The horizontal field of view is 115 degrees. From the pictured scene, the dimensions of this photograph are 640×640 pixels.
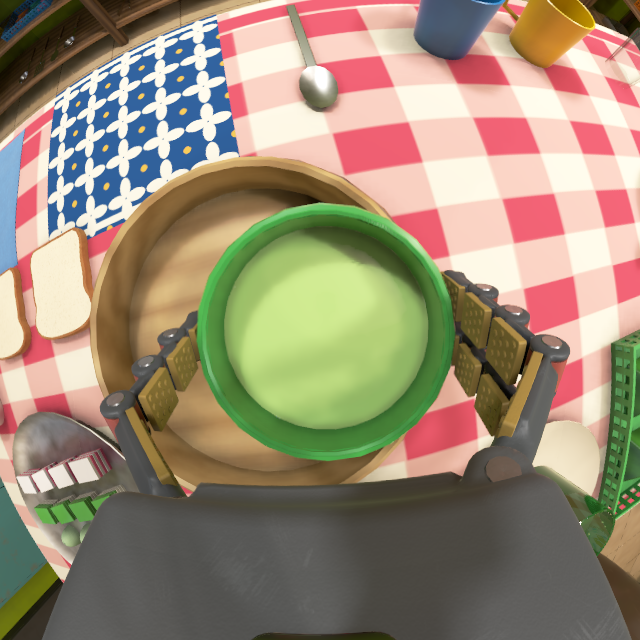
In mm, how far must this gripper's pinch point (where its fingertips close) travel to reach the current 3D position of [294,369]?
36

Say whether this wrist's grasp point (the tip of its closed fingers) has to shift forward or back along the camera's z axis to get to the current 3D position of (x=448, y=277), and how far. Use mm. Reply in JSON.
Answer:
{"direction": "back", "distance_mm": 18}

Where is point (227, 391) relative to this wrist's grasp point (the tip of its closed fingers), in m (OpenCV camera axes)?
(-0.050, 0.037, -0.013)

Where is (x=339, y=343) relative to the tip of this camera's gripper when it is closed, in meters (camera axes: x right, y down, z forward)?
(0.008, 0.014, 0.012)

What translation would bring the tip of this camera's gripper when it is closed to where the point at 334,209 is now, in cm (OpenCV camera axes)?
(0.4, -5.0, -2.9)

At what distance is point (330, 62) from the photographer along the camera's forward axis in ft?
0.849

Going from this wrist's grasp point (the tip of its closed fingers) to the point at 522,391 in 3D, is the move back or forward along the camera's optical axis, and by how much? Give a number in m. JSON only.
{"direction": "back", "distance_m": 0.099}

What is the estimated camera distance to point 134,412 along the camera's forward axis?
0.303 feet

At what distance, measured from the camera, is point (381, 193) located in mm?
269

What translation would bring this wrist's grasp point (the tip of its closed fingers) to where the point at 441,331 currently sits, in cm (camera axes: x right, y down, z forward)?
(5.7, 0.6, -2.0)

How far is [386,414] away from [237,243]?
12.2 centimetres

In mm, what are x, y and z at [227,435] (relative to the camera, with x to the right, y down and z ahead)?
(-88, 109, 281)

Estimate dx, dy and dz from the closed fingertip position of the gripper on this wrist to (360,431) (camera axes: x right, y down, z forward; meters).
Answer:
(0.020, 0.062, 0.000)

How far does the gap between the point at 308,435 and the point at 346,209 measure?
120 mm

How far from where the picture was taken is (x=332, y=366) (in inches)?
7.15

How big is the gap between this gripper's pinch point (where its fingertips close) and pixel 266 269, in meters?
0.045

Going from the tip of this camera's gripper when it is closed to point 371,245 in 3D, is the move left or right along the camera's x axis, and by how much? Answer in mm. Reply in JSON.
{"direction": "right", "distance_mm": 27}

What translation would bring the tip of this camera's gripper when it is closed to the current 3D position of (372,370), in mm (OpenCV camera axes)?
(28, 30, 12)

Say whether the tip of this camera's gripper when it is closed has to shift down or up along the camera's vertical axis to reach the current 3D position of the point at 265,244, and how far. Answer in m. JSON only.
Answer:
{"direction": "up", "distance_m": 0.041}

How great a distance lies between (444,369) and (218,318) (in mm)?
119
